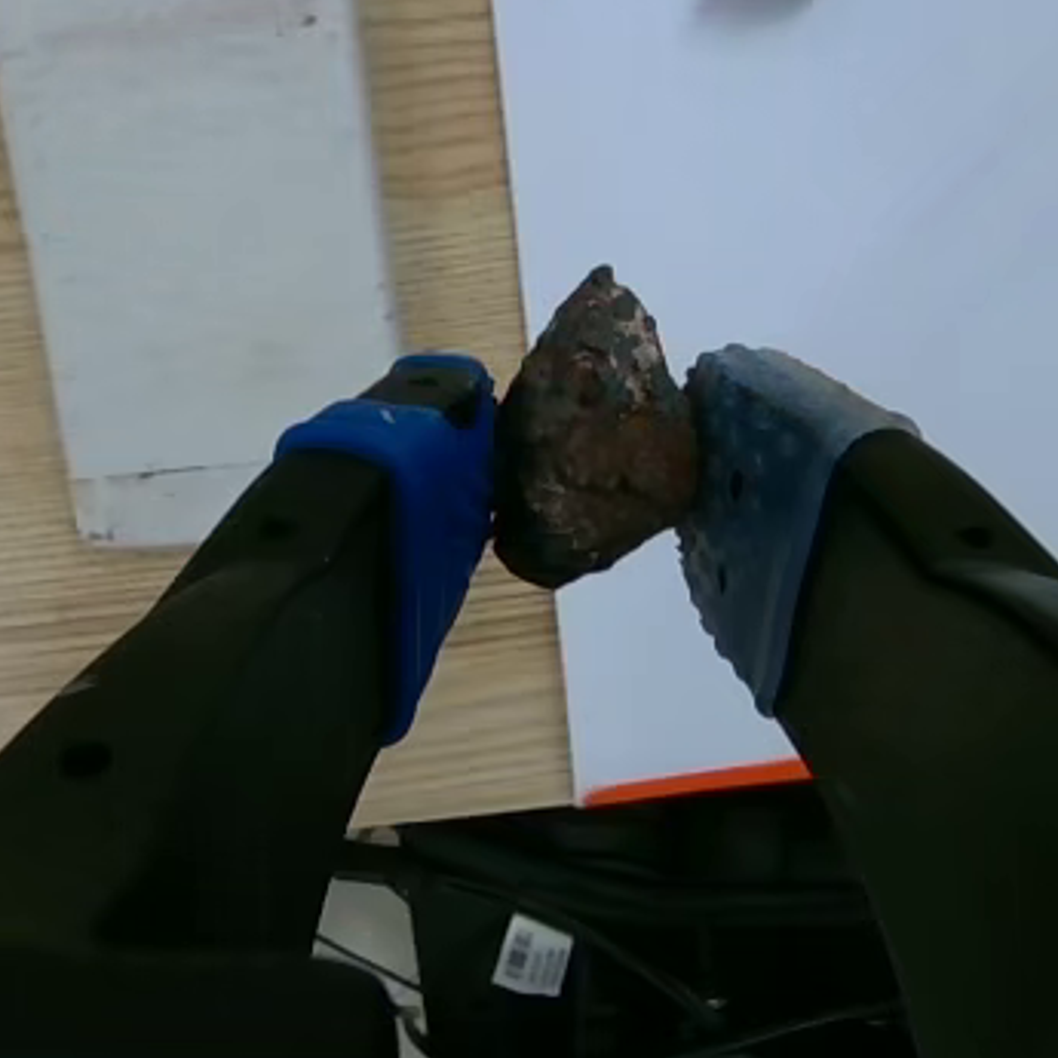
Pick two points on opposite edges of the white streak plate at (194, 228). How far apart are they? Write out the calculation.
Physical size ≈ 5.9 cm
Edges: (31, 271), (380, 225)
Apparent size = √((380 − 31)² + (271 − 225)²) = 352 px
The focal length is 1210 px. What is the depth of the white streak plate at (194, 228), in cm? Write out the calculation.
Depth = focal length × physical size ÷ apparent size = 1210 × 5.9 ÷ 352 = 20.3 cm
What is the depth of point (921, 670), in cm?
9.4
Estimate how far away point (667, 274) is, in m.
0.218
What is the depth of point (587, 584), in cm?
22.9
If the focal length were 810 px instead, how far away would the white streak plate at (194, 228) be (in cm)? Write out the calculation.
Depth = focal length × physical size ÷ apparent size = 810 × 5.9 ÷ 352 = 13.6 cm
